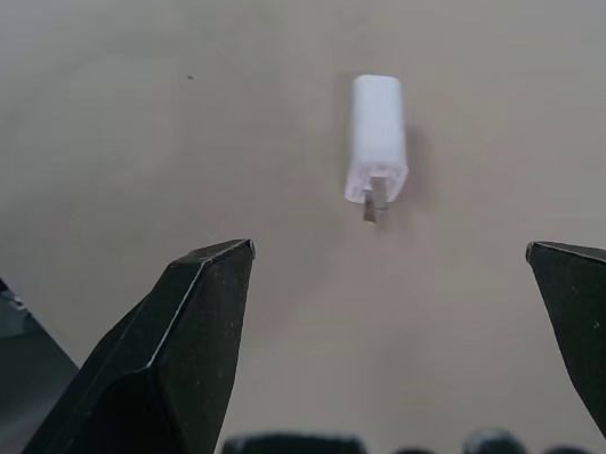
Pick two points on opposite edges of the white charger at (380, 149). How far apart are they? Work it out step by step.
Real size ≈ 2.4 cm
Edges: (351, 147), (405, 151)
Size in the image = √((405 − 351)² + (151 − 147)²) = 54 px
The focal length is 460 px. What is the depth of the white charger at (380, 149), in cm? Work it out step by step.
Depth = focal length × real size / size in the image = 460 × 2.4 / 54 = 20.4 cm
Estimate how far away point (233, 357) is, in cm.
8.7
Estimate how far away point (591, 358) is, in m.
0.079
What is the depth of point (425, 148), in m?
0.227
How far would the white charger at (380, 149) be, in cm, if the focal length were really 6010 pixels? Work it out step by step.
Depth = focal length × real size / size in the image = 6010 × 2.4 / 54 = 267.1 cm
